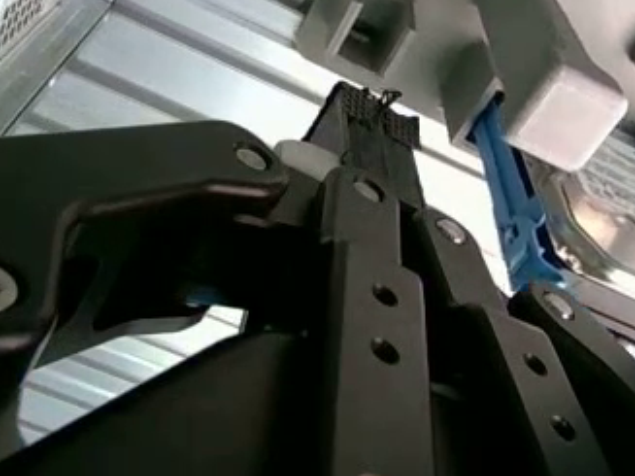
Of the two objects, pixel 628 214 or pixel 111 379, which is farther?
pixel 111 379

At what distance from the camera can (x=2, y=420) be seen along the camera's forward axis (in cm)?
7.4

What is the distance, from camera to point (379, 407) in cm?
7.6

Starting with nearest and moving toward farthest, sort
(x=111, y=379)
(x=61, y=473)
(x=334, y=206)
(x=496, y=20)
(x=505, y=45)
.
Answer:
(x=61, y=473)
(x=334, y=206)
(x=505, y=45)
(x=496, y=20)
(x=111, y=379)

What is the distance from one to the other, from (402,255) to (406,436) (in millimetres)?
53

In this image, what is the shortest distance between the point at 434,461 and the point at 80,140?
0.058 meters

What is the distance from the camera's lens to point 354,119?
15.8cm

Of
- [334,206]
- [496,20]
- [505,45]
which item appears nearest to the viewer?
[334,206]

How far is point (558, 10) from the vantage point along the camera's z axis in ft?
0.860

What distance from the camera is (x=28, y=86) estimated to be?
27.1cm

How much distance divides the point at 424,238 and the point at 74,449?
7.3 centimetres

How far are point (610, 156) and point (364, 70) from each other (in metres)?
0.113

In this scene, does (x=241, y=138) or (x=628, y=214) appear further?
(x=628, y=214)

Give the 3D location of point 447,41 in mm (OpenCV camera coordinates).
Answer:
(61, -92, 355)

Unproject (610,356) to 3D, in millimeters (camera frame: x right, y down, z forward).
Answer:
(43, 17, 114)

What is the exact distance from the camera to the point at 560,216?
262 mm

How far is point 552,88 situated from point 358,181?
0.373 ft

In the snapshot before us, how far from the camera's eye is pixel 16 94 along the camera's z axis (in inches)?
10.37

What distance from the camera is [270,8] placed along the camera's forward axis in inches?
13.98

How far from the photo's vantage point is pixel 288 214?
112 millimetres

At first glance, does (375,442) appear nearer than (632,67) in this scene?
Yes

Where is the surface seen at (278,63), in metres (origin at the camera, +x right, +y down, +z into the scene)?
(-0.019, -0.085, 0.371)

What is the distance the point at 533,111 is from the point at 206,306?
14.1 centimetres
